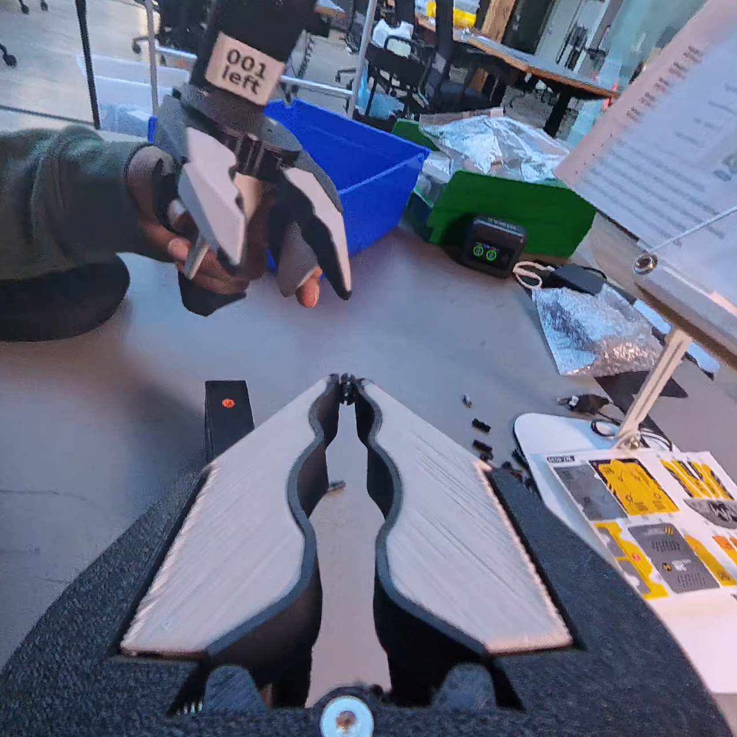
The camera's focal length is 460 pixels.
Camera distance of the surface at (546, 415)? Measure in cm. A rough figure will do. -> ~42 centimetres.
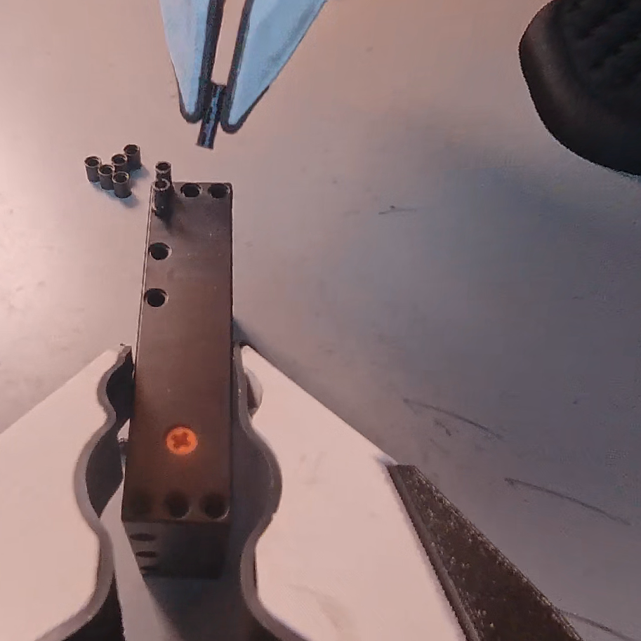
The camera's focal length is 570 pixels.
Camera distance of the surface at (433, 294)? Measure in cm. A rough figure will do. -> ~24 centimetres.
